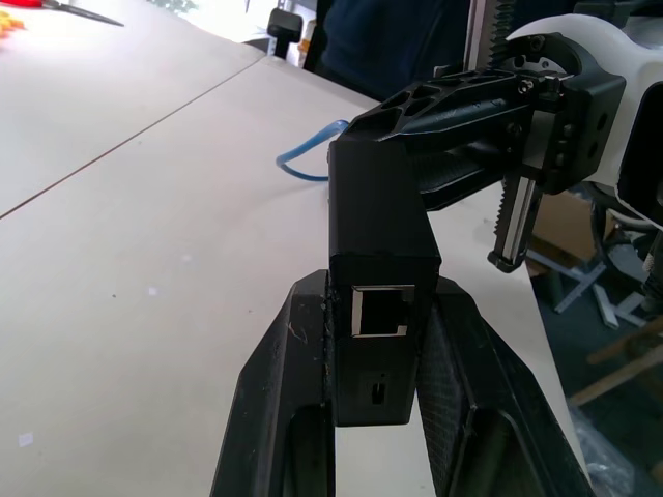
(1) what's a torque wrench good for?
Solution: it lets you tighten a bolt or nut to a specific torque so it's not too loose or too tight.
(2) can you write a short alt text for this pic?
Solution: robot gripper holding an object over a table
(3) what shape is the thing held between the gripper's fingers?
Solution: a long rectangular block
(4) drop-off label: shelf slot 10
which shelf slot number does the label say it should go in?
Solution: the label says it should go in shelf slot 10.
(5) how much behind pixel [123, 329] is pixel [234, 287]
Answer in metres. Just the number.
Solution: 0.047
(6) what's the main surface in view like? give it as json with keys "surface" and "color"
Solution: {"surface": "tabletop", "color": "off-white"}
